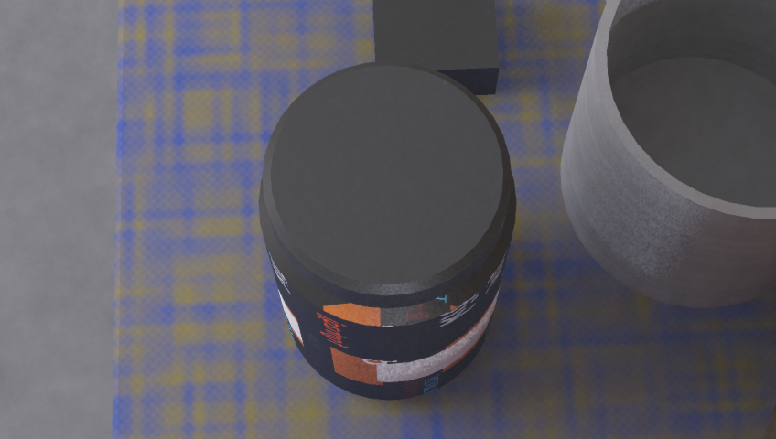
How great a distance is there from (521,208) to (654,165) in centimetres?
8.9

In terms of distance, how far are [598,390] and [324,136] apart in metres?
0.138

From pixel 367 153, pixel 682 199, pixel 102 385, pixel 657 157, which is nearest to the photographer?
pixel 367 153

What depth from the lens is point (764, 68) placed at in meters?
0.451

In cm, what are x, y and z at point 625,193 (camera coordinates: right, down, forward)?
(6.1, -0.7, 38.5)

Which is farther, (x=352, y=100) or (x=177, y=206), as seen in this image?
(x=177, y=206)

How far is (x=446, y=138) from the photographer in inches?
13.23

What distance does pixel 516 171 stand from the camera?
1.482 ft

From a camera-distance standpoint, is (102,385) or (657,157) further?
(102,385)

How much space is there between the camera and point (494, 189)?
332 millimetres

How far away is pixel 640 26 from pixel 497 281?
4.00 inches

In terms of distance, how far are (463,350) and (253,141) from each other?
10.2 centimetres

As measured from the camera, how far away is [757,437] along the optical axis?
42.6cm

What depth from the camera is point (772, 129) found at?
451 millimetres

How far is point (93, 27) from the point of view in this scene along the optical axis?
141.4cm

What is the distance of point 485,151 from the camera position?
1.099 ft

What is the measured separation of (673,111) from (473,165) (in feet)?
0.454

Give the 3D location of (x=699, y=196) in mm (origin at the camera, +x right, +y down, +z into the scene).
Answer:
(75, -6, 361)

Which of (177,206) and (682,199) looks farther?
(177,206)

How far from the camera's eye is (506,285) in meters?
0.440

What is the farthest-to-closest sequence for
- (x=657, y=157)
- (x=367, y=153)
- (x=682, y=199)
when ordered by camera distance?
(x=657, y=157) > (x=682, y=199) > (x=367, y=153)

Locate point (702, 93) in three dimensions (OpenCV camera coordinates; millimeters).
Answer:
(96, -38, 455)

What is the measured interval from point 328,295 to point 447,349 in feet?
0.169
